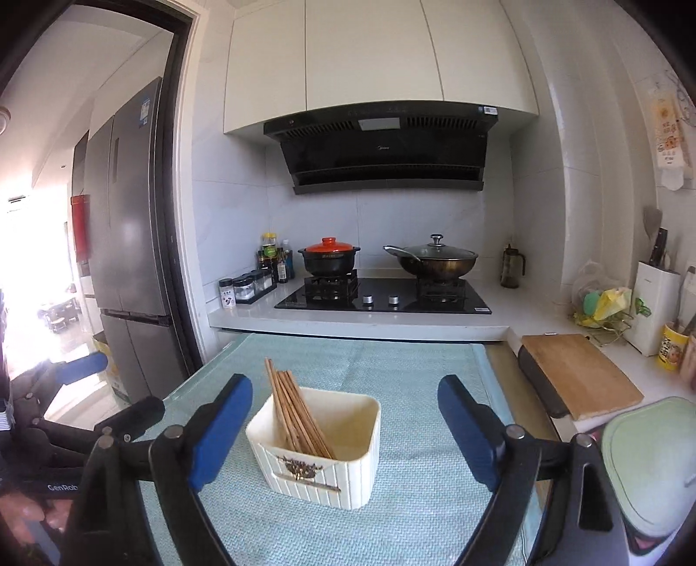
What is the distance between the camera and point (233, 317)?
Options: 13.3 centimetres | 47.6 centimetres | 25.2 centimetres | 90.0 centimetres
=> 90.0 centimetres
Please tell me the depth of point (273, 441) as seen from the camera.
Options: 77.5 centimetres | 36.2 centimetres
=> 36.2 centimetres
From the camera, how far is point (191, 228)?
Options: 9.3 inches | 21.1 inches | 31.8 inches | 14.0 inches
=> 31.8 inches
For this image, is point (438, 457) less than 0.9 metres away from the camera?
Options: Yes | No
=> Yes
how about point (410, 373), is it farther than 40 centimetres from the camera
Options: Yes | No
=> Yes
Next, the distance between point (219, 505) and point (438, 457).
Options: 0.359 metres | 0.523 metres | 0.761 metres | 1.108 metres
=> 0.359 metres
